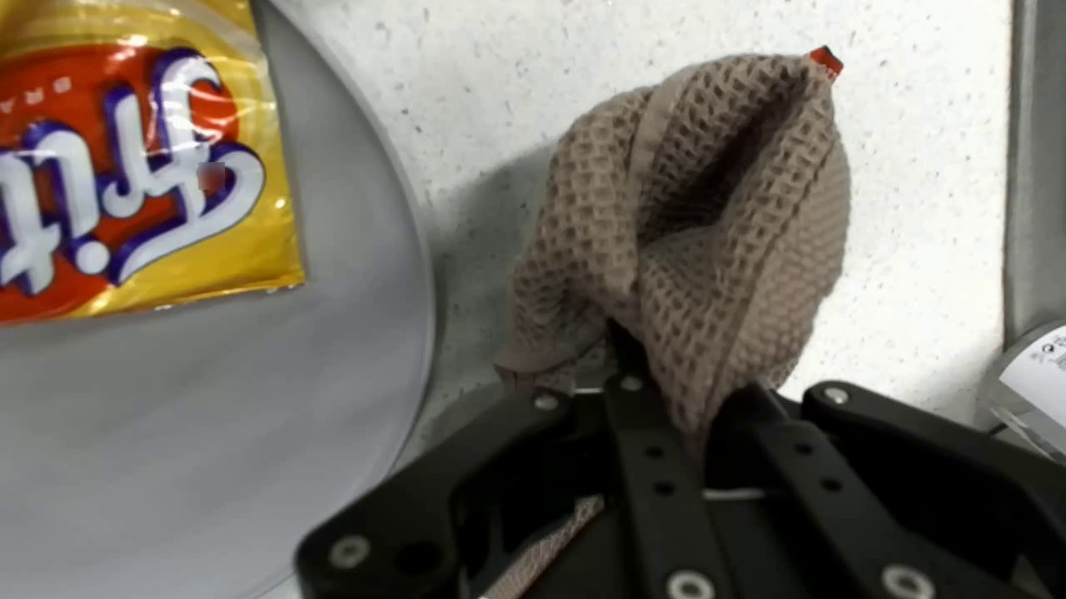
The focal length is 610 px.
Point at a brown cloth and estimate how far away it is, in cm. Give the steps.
Position in the image: (749, 250)
Endpoints: (548, 177), (832, 285)
Size in the image = √((832 - 548)² + (285 - 177)²) = 304 px
Actual size ≈ 6.4 cm
Distance from the camera = focal length · actual size / size in the image = 610 · 6.4 / 304 = 12.8 cm
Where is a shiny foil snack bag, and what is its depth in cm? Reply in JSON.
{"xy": [167, 191], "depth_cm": 15.7}
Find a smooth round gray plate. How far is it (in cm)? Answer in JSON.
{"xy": [358, 375], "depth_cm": 21.9}
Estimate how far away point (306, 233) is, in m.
0.19
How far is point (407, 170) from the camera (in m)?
0.20
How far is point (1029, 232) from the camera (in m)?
0.31
